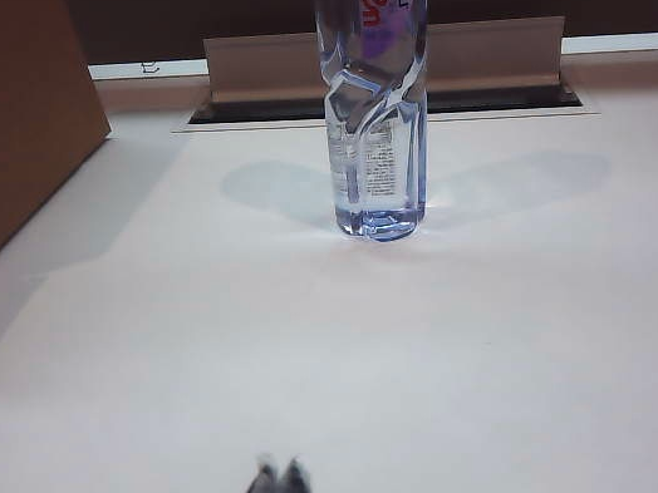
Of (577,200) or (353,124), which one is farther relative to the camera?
(577,200)

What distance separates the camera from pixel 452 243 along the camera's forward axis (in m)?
0.37

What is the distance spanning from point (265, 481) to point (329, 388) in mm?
56

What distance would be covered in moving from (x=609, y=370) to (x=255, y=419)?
0.17m

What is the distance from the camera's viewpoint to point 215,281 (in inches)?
14.15

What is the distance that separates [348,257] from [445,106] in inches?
10.28

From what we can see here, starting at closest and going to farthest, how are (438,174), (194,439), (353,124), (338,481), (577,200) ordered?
(338,481) → (194,439) → (353,124) → (577,200) → (438,174)

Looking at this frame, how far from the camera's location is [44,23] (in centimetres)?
45.5

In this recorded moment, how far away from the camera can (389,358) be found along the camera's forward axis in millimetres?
294

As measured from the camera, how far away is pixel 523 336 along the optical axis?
0.30 m

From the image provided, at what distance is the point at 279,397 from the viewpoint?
0.919ft

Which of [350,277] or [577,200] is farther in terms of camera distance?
[577,200]

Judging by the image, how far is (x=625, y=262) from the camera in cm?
34.1

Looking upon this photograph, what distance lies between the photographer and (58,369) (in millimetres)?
308

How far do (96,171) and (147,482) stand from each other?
0.33 metres

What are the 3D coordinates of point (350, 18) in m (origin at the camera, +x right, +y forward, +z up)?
(0.011, 0.297, 0.118)

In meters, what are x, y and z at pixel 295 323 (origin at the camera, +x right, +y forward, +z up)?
(-0.019, 0.322, -0.043)

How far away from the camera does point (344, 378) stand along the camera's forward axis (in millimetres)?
286

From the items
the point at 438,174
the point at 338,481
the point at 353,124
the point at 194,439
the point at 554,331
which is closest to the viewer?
the point at 338,481

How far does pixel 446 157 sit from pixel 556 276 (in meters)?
0.16

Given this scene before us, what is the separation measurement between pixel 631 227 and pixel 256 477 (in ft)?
0.92

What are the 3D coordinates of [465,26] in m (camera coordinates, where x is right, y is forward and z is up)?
(0.138, 0.581, 0.223)
